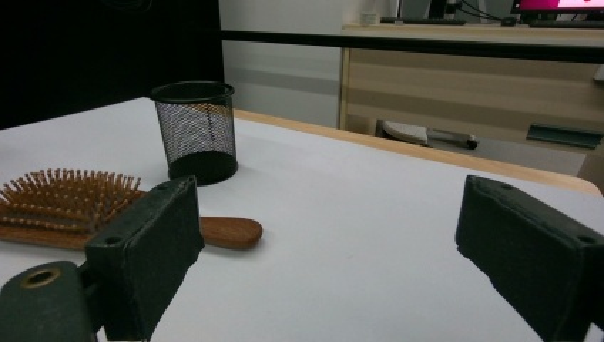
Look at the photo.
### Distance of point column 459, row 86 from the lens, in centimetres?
About 127.0 cm.

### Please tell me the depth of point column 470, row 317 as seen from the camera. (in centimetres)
About 19.7 cm.

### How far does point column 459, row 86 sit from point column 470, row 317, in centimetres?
About 128.1 cm.

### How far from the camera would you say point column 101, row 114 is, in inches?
About 22.7 in.

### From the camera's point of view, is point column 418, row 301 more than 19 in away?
No.

